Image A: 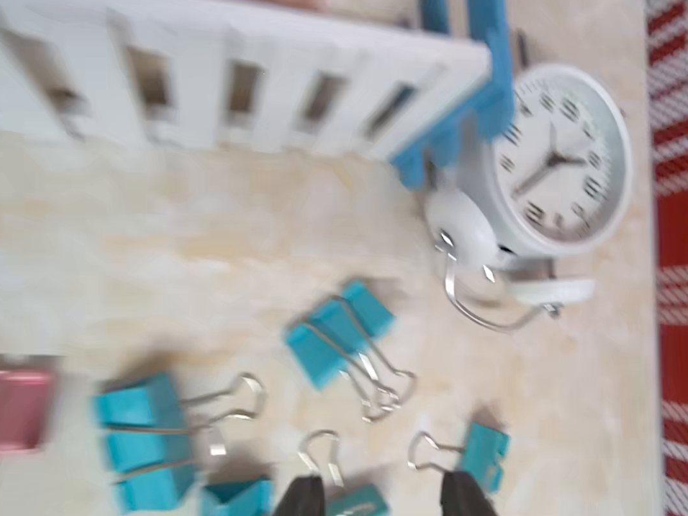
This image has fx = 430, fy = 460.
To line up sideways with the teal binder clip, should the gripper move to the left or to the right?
right

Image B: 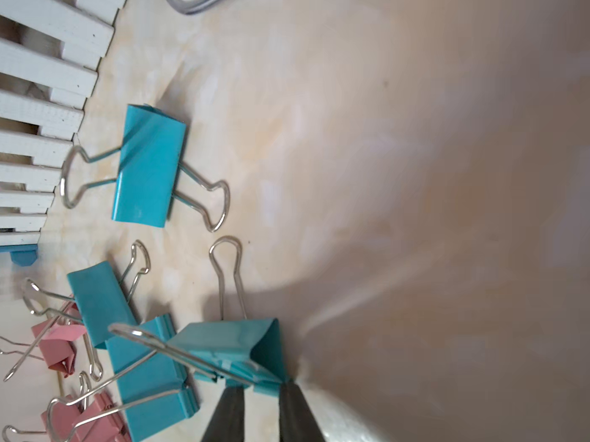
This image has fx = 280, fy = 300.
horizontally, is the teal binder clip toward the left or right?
left

